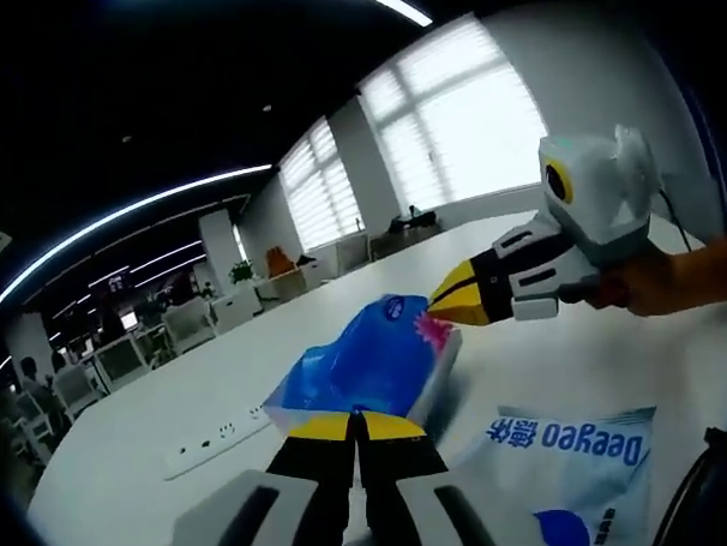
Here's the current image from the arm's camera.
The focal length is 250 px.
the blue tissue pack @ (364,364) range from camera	14.2 cm
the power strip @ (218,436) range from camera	19.5 cm
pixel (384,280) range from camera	68.1 cm
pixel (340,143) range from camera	302.7 cm
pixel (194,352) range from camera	58.9 cm
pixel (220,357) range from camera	47.5 cm
